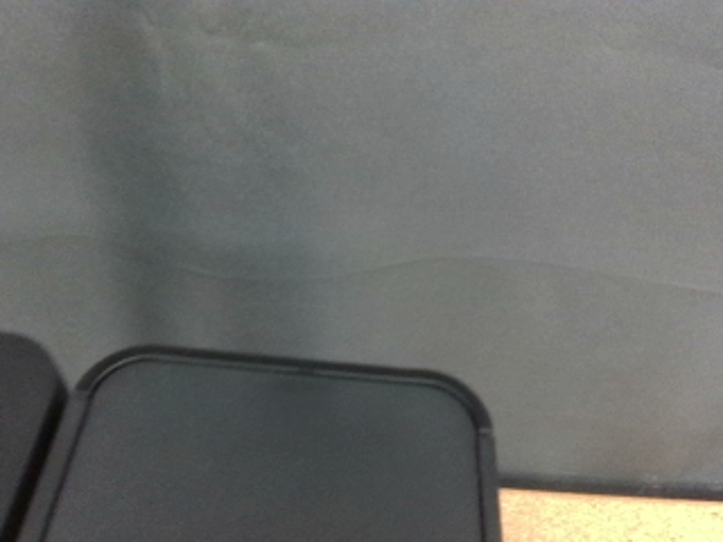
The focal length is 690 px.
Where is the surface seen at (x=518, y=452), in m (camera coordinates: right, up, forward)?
(0.107, -0.134, 0.508)

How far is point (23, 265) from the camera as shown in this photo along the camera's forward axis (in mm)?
376

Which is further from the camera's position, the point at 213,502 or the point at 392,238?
the point at 392,238

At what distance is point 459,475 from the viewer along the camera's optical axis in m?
0.189

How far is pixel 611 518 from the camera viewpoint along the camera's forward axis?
501mm

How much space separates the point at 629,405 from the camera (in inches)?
18.42

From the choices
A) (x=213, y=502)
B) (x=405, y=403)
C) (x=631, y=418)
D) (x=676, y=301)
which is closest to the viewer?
(x=213, y=502)

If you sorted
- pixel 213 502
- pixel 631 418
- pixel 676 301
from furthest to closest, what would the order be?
1. pixel 631 418
2. pixel 676 301
3. pixel 213 502

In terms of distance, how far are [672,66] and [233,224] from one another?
21.6cm

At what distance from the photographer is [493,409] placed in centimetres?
47.3

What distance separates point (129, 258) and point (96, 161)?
60mm

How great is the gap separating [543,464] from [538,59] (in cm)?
32.2

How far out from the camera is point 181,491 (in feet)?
0.587

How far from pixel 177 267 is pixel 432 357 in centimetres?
16.5

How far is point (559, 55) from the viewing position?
305 mm

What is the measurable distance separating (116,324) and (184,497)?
24.8 centimetres

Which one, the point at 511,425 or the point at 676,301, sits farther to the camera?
the point at 511,425

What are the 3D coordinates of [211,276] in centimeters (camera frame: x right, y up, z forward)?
(-8.7, -0.3, 37.1)

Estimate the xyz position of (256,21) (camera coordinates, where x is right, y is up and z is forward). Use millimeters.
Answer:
(-46, 99, 275)

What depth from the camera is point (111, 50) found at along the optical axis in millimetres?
290

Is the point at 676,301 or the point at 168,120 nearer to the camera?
the point at 168,120

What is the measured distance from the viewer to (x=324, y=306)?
0.390m
